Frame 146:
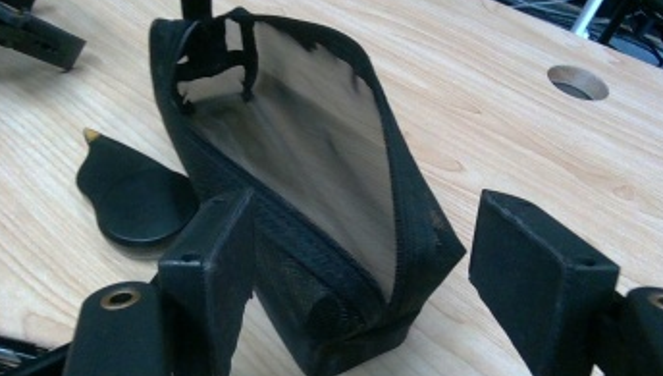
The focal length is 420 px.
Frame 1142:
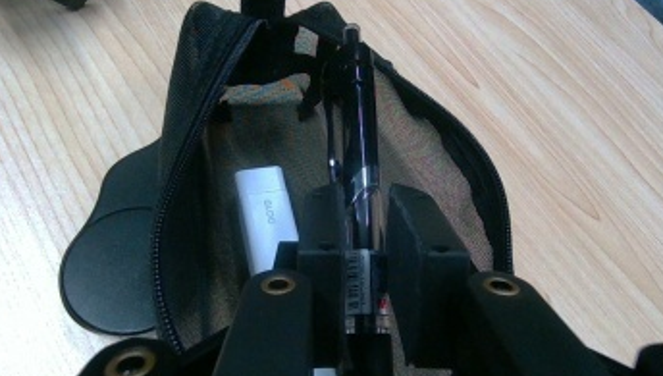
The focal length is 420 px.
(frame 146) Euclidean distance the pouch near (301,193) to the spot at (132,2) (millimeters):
258
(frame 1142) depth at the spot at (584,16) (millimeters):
310
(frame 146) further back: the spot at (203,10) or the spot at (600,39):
spot at (600,39)
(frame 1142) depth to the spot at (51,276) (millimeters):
155
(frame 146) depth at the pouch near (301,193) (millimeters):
238
